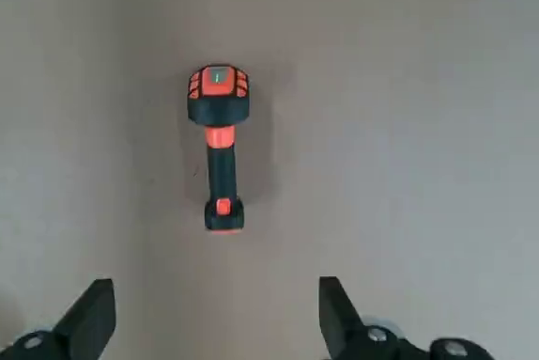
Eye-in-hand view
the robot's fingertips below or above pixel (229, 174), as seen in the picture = below
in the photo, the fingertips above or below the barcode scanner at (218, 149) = below
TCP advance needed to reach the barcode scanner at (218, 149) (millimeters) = 251
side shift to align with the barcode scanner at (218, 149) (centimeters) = left by 1.6
